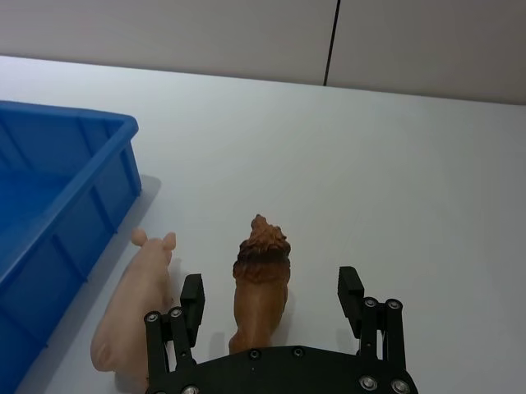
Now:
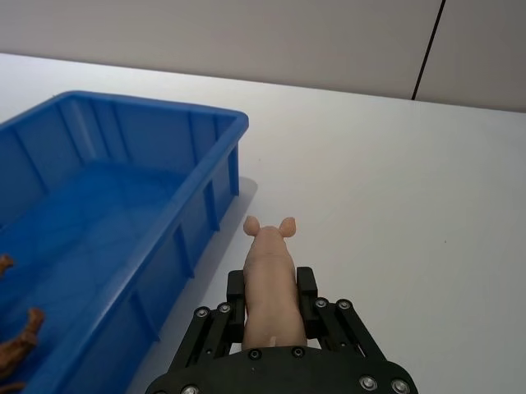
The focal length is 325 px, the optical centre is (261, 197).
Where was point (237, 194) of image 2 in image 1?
[138, 194]
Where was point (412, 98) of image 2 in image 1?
[324, 83]
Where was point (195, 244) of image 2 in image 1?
[85, 250]
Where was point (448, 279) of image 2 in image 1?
[325, 259]
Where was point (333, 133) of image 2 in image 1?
[242, 124]
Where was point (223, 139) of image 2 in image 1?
[108, 145]
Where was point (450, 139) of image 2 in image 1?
[351, 124]
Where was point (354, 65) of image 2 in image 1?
[266, 53]
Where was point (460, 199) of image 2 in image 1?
[349, 182]
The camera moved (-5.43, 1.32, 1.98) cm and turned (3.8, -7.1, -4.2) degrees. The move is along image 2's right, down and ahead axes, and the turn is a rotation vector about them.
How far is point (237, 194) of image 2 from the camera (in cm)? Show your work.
In image 1: (138, 194)
Lens distortion: small
Corrected for the turn = (138, 194) rotated by (-3.8, 7.1, 4.2) degrees = (182, 208)
Shift in x = 182 - 237 = -55 px
Pixels from centre = 182 - 261 = -79 px
Depth = (focal length × move right - pixels from centre × move ahead) / shift = (325 × (-5.43) - (-79) × 1.98) / (-55) = (-1764.75 - (-156.42)) / (-55) = -1608.33 / (-55) = 29.2 cm
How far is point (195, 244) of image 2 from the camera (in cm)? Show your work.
In image 1: (85, 250)
Lens distortion: small
Corrected for the turn = (85, 250) rotated by (-3.8, 7.1, 4.2) degrees = (128, 258)
Shift in x = 128 - 195 = -67 px
Pixels from centre = 128 - 261 = -133 px
Depth = (focal length × move right - pixels from centre × move ahead) / shift = (325 × (-5.43) - (-133) × 1.98) / (-67) = (-1764.75 - (-263.34)) / (-67) = -1501.41 / (-67) = 22.4 cm
